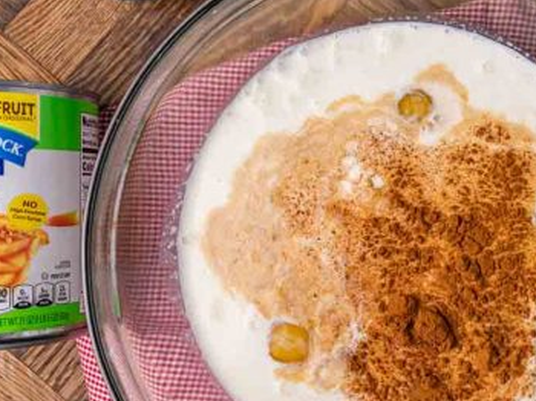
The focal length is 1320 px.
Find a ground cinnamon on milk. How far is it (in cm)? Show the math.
Pixel: (397, 260)
Endpoints: (277, 135), (526, 392)
Span in the image = √((526 − 277)² + (392 − 135)²) = 358 px
Physical span ≈ 15.1 cm
Distance from the camera = focal length × physical span / span in the image = 1320 × 15.1 / 358 = 55.7 cm
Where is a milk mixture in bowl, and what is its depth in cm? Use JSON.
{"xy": [403, 251], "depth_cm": 54.9}
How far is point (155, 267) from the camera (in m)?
0.582
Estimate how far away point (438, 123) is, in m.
0.561
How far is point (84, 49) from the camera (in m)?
0.592
